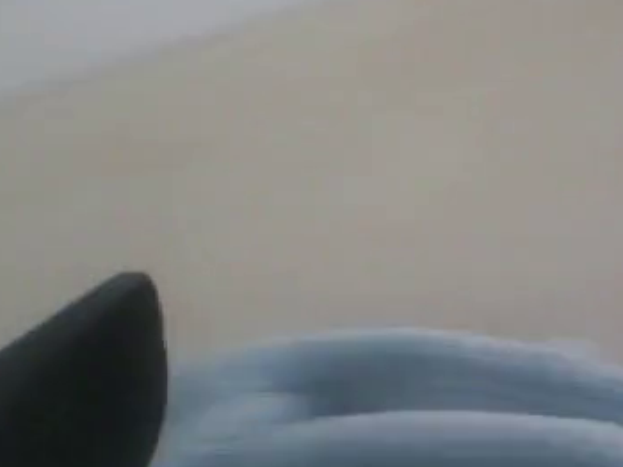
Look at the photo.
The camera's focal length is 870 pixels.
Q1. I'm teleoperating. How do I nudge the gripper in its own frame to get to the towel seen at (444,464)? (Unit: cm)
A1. left by 0.0 centimetres, then down by 15.0 centimetres, then forward by 15.5 centimetres

